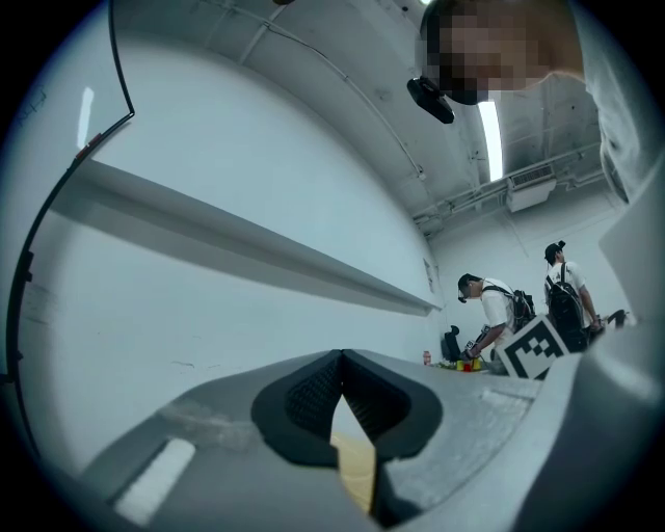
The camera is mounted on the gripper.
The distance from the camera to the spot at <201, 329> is 40.8 cm.
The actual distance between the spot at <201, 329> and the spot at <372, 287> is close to 107.9 cm.
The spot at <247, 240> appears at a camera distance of 59.4 cm.
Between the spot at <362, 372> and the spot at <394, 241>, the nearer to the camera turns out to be the spot at <362, 372>.
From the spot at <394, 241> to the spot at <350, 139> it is 126.6 cm.
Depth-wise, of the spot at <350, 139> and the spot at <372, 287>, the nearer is the spot at <372, 287>.
